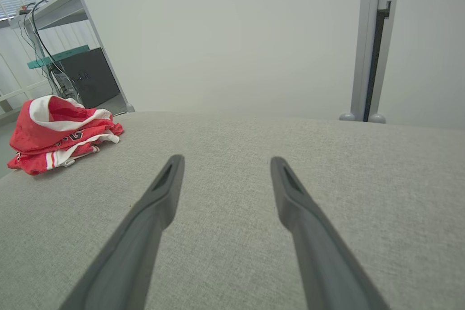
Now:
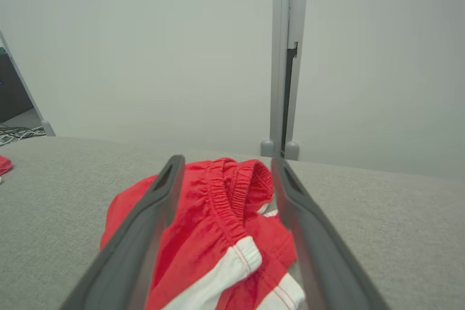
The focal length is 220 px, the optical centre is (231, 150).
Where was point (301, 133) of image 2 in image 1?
[388, 104]
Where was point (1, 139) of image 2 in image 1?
hidden
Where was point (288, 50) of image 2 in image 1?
[378, 12]
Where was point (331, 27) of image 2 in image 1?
out of view
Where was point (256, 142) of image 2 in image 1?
[335, 114]
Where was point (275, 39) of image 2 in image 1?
[365, 2]
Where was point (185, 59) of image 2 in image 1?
[262, 33]
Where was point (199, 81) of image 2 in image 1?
[276, 55]
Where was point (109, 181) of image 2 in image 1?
[212, 139]
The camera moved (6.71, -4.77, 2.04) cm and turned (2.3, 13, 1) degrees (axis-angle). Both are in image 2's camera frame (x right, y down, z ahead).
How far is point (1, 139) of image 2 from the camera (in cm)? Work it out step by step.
Same point in image 1: hidden, so can't triangulate
Depth ≈ 132.5 cm
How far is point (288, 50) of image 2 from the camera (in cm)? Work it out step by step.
Same point in image 1: (378, 12)
Lens distortion: too large to triangulate
Depth ≈ 51.5 cm
